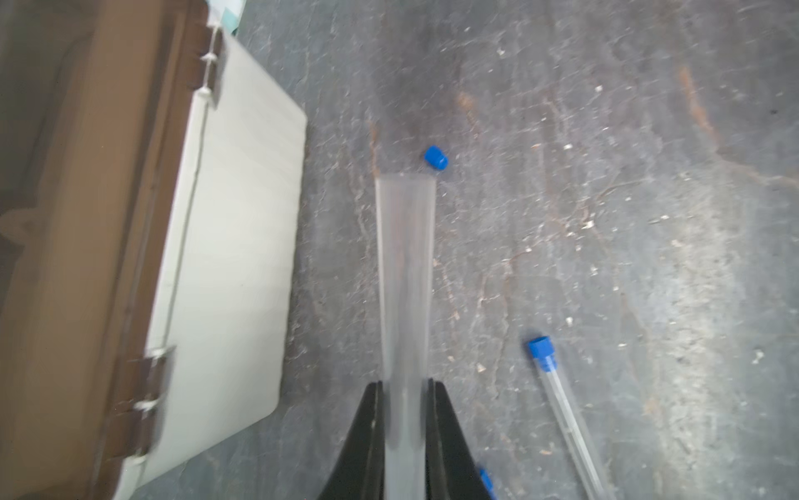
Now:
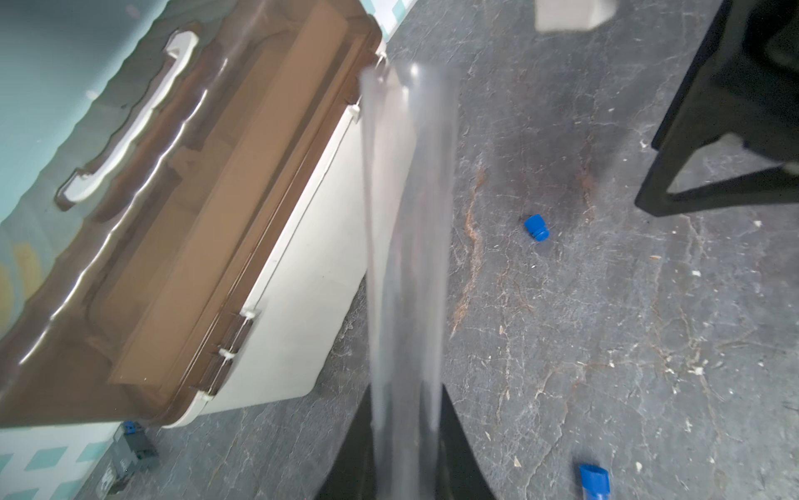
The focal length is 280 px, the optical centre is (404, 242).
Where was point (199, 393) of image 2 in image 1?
[126, 460]
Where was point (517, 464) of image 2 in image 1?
[481, 369]
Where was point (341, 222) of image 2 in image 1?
[241, 220]
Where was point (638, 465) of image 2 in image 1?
[569, 319]
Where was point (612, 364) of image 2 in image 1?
[529, 249]
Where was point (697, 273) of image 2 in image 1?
[568, 146]
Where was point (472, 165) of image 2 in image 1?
[363, 122]
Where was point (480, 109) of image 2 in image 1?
[354, 65]
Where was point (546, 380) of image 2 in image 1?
[483, 287]
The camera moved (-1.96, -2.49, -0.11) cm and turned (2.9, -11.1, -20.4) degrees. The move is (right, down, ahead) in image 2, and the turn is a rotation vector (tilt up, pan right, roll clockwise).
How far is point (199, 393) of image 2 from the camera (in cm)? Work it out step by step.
Match in image 1: (126, 460)
Lens distortion: small, but non-square pixels can throw off triangulation
Depth by eye: about 17.7 cm
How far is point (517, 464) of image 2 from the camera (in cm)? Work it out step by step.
Match in image 1: (481, 369)
Lens distortion: small, but non-square pixels can throw off triangulation
Depth by eye: about 20.7 cm
